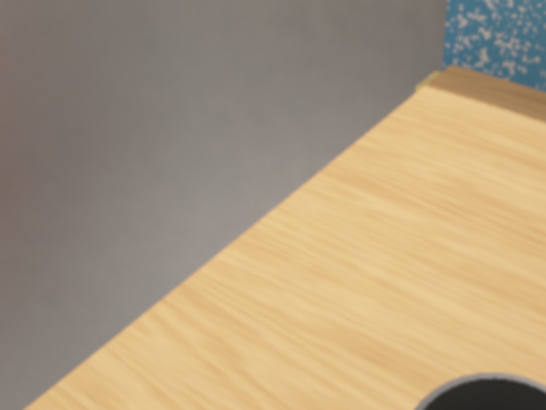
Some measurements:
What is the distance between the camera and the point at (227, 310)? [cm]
38.7 cm
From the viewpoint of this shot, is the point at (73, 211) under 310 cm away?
yes
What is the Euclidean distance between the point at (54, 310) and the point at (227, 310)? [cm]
112.0 cm
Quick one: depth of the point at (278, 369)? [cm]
34.6 cm
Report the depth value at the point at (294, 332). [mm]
370 mm
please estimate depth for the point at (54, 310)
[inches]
53.9 in
